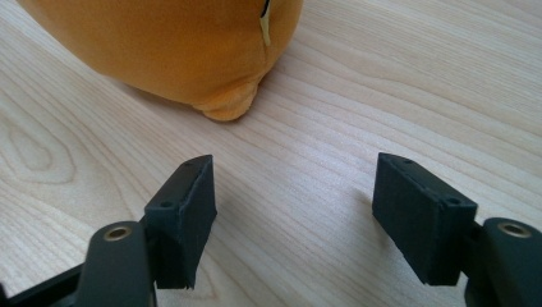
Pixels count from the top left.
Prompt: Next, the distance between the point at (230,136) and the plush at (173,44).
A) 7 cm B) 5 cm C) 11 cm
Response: B) 5 cm

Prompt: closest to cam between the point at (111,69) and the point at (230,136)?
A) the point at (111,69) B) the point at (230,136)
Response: A) the point at (111,69)

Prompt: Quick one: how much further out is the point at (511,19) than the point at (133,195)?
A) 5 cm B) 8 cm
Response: A) 5 cm

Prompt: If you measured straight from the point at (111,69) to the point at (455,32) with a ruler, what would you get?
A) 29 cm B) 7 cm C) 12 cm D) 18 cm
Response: D) 18 cm

